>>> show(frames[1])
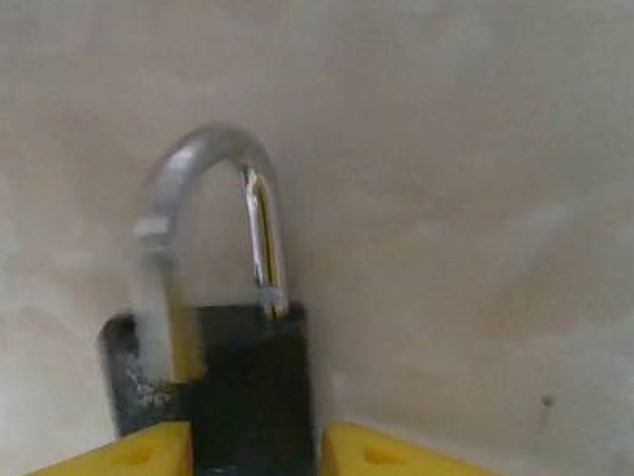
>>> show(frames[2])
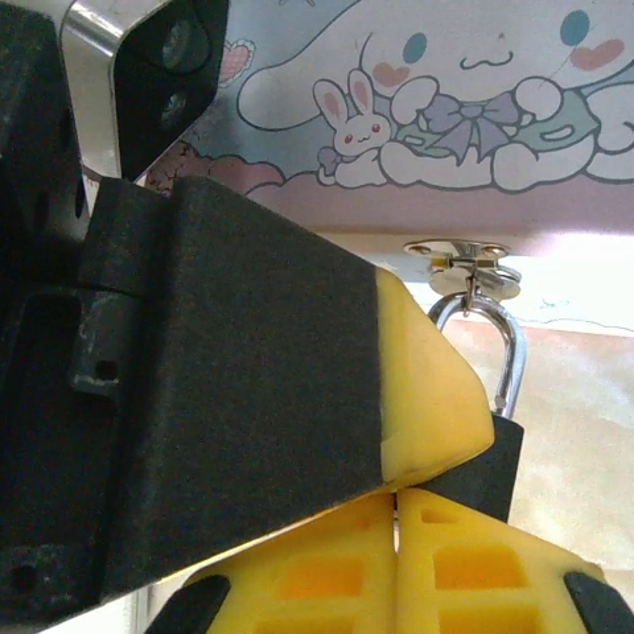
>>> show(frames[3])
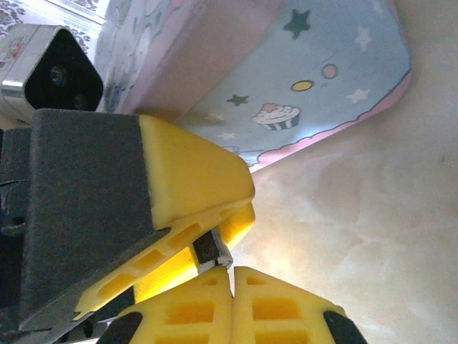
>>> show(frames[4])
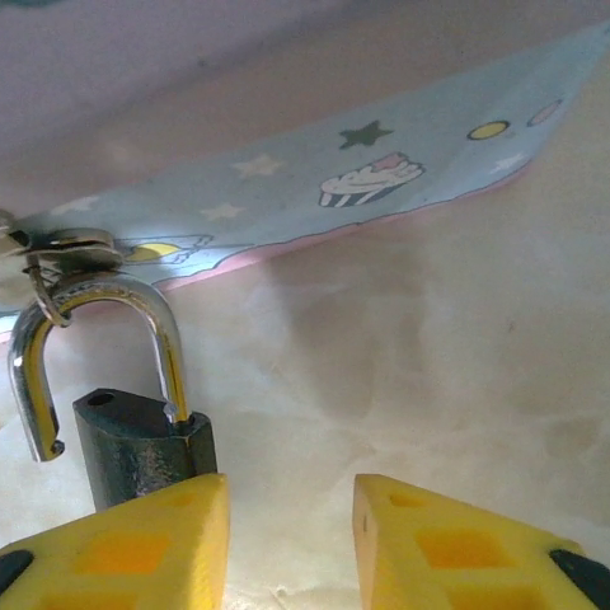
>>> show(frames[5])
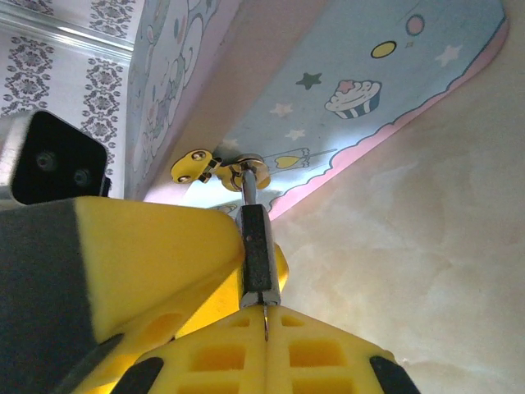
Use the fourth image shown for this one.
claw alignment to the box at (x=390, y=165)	Right: 14 millimetres; up: 60 millimetres.
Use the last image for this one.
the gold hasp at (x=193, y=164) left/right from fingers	Left: 22 millimetres.
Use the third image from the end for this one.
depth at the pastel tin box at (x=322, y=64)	73 millimetres.
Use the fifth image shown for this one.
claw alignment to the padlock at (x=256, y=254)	Left: 2 millimetres; up: 16 millimetres.
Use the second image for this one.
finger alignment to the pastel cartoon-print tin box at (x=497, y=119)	Right: 21 millimetres; up: 64 millimetres.
